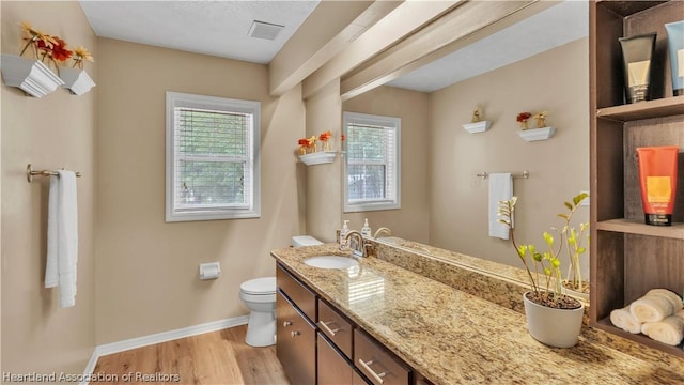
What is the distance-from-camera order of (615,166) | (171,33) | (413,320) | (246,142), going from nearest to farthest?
(615,166) → (413,320) → (171,33) → (246,142)

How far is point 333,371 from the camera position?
1.52 meters

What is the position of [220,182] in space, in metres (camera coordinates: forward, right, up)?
(3.21, -1.18, 0.10)

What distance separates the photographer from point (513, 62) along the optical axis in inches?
54.5

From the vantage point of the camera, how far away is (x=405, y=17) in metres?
1.95

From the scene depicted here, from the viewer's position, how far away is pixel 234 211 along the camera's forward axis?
3193mm

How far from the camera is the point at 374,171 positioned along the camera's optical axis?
230cm

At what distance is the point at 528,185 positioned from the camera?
4.41ft

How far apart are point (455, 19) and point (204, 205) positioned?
2581 millimetres

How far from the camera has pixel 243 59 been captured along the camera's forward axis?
10.4 ft

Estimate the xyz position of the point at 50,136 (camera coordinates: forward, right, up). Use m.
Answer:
(1.71, -1.51, 0.29)

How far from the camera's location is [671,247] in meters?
0.96

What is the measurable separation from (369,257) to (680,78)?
1.77m

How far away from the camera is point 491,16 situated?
1.46 m

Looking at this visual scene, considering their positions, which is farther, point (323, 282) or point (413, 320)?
point (323, 282)

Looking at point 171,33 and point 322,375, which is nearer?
point 322,375

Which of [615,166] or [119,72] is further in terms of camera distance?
[119,72]

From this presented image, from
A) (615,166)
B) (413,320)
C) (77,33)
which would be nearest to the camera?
(615,166)

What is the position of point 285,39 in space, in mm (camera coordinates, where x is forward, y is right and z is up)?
(2742, -465, 1270)

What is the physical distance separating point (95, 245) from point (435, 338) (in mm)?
2807

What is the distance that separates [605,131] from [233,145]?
115 inches

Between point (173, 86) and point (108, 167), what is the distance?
0.88m

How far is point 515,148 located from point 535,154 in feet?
0.31
